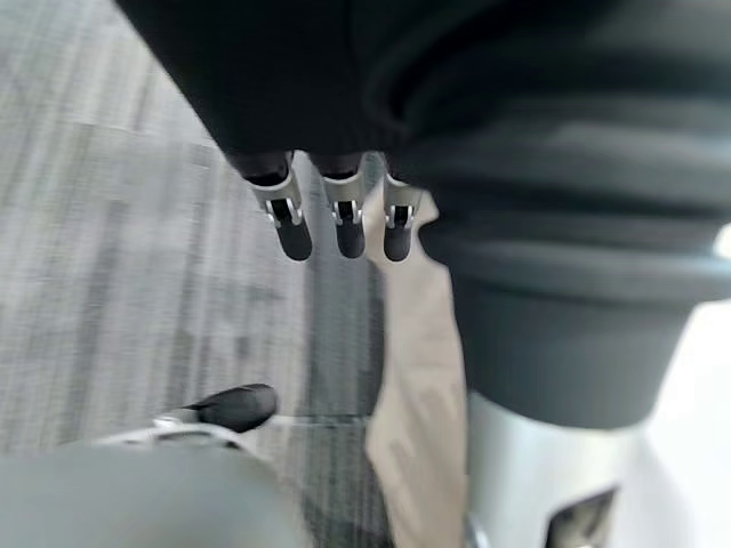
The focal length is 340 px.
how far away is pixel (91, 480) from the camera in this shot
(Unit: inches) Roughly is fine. 6
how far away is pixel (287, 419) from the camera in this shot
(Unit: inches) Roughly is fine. 23
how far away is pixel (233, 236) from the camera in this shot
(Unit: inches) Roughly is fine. 25
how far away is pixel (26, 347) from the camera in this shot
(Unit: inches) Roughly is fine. 20
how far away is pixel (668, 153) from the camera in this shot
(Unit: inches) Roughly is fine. 2
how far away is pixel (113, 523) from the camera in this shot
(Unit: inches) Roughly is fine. 6
